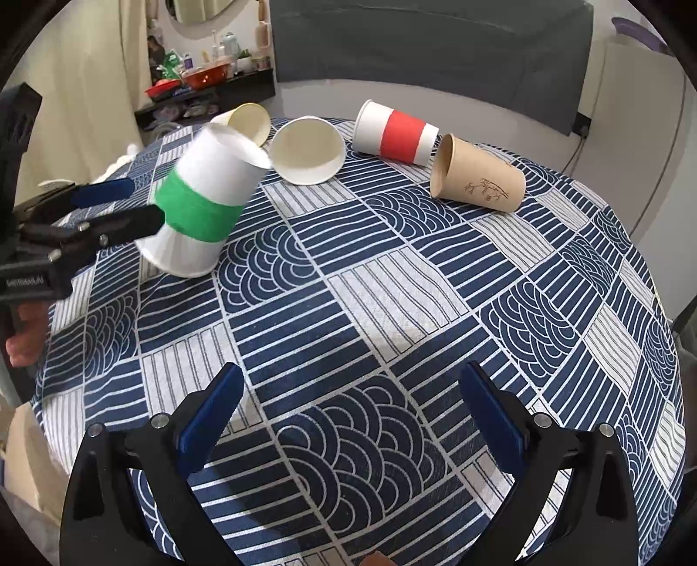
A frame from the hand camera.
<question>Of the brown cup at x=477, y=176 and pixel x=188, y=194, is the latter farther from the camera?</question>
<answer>Nope</answer>
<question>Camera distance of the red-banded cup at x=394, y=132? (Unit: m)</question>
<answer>0.259 m</answer>
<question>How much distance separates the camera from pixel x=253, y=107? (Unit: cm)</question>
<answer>29.6 cm</answer>
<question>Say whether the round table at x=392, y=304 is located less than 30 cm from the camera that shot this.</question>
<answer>Yep</answer>
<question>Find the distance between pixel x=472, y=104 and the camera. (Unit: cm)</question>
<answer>68.9 cm</answer>
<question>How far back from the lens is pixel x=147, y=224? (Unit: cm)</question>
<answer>11.1 cm</answer>
